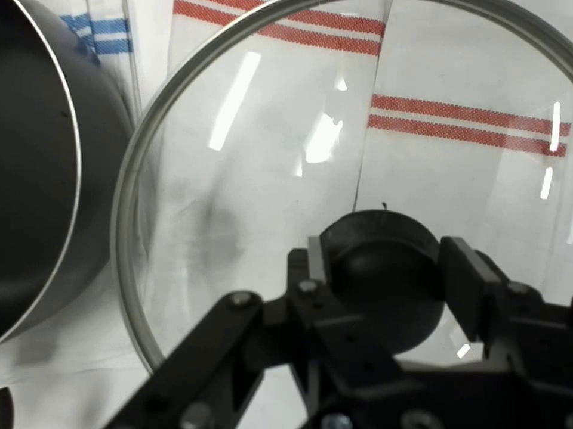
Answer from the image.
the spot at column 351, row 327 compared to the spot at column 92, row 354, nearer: the spot at column 351, row 327
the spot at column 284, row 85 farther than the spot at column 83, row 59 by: 4.3 centimetres
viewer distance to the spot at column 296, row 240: 32.2 centimetres
